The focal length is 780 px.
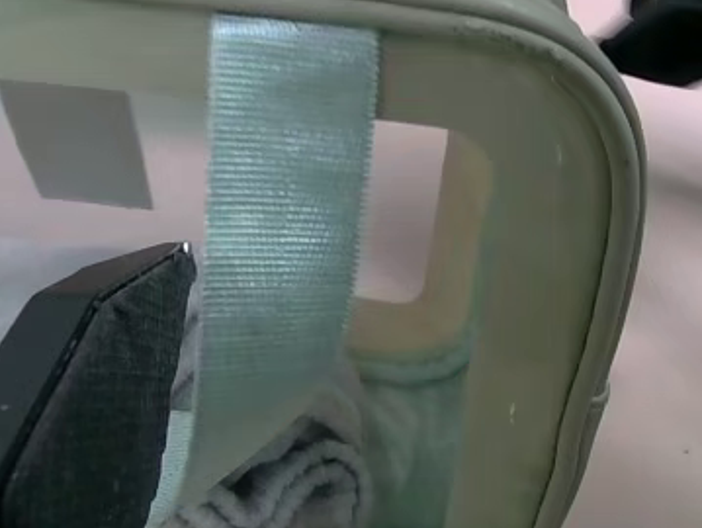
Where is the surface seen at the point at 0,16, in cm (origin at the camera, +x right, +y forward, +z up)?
(-4.8, 10.7, 3.4)

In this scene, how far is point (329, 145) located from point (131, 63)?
0.031 meters

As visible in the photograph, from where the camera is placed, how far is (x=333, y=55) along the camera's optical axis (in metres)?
0.109

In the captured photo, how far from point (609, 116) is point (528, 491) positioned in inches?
3.34

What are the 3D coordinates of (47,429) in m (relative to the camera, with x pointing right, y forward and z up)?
(-0.025, 0.066, -0.014)

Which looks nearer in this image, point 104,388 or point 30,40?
point 104,388

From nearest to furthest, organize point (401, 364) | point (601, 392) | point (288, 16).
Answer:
point (288, 16) → point (601, 392) → point (401, 364)

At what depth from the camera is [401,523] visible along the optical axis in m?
0.208

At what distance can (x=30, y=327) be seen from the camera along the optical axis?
77 millimetres

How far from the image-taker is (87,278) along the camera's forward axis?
3.47 inches

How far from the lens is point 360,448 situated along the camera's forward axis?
0.214 m

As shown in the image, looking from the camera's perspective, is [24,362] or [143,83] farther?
[143,83]

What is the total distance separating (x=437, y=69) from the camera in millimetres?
111

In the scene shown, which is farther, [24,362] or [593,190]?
[593,190]

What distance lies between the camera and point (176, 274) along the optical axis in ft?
0.349

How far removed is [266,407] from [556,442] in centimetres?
6.1

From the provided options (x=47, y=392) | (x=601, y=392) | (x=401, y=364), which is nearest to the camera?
(x=47, y=392)

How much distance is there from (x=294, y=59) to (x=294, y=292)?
36 mm

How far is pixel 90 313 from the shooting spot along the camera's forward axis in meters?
0.077

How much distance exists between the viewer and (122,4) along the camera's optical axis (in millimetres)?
106

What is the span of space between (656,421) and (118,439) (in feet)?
0.681

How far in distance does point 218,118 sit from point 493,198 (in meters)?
0.047

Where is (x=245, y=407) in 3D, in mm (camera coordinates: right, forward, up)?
(-17, 129, -23)
